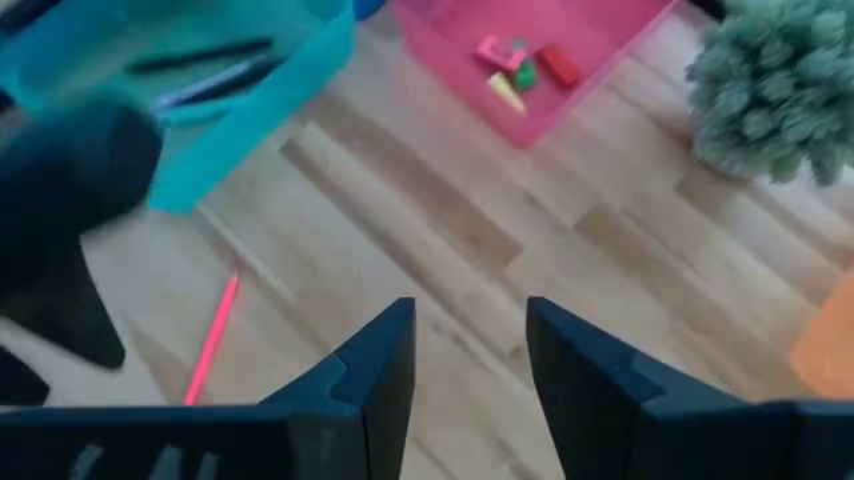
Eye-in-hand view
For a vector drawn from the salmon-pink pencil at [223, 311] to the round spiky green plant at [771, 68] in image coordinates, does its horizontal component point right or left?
Right.
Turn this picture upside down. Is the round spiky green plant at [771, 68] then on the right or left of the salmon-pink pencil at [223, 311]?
Left.
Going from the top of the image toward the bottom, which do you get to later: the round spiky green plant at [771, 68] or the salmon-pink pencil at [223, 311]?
The salmon-pink pencil.
